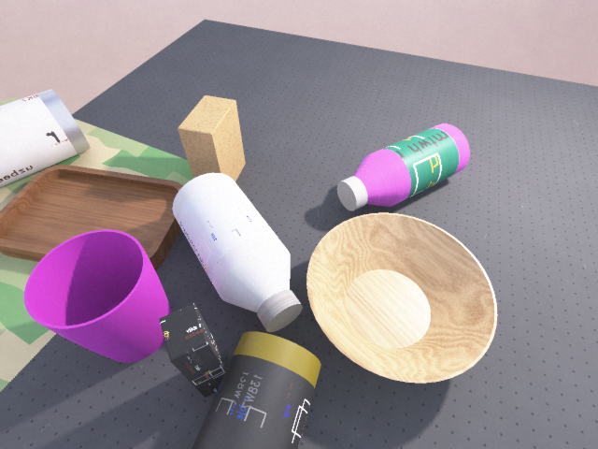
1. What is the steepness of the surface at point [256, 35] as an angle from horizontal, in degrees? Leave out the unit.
0
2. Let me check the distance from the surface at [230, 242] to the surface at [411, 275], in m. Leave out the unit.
0.16
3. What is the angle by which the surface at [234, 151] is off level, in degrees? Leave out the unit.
90
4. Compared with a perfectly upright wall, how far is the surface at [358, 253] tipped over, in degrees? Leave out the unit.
40
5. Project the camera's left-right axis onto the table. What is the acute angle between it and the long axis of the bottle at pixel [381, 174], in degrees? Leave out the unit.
32
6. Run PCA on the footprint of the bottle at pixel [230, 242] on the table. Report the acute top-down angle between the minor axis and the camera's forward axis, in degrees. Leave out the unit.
56
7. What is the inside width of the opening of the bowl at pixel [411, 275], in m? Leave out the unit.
0.13
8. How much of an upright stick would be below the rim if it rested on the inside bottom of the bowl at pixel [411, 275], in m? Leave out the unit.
0.04
